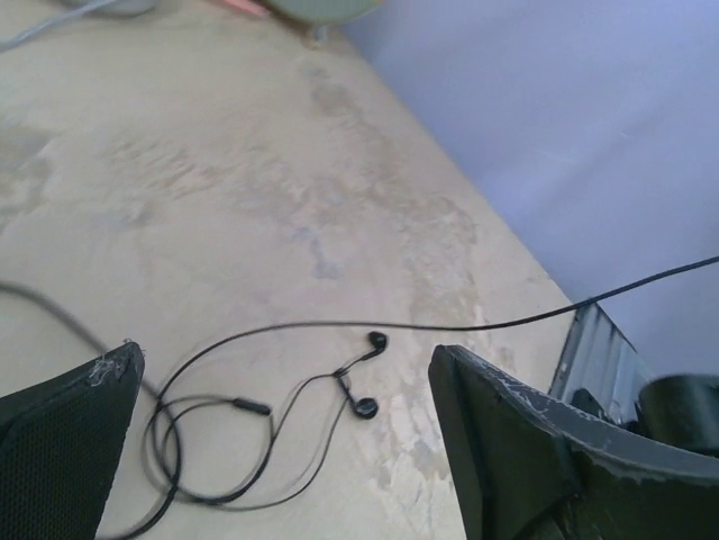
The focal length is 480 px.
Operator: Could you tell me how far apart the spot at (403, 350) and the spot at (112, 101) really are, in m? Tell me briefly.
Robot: I get 0.312 m.
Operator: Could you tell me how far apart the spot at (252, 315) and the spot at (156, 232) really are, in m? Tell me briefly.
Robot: I get 0.088 m.
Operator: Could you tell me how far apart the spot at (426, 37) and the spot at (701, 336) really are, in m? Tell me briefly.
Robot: I get 0.547 m.
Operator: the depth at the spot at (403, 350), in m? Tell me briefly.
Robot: The spot at (403, 350) sits about 0.423 m away.
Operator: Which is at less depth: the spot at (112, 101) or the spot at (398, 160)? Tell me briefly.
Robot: That's the spot at (112, 101).
